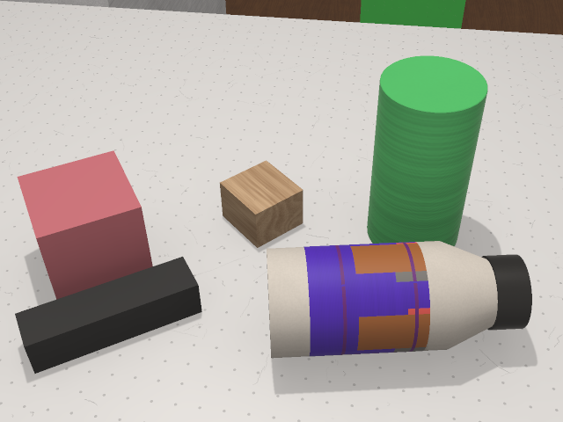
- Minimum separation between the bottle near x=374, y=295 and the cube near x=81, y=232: 5.4 cm
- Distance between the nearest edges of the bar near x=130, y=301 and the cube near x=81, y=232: 1.0 cm
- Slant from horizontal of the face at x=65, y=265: 90°
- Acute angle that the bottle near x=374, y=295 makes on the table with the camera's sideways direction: 3°
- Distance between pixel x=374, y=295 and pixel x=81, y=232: 12.2 cm
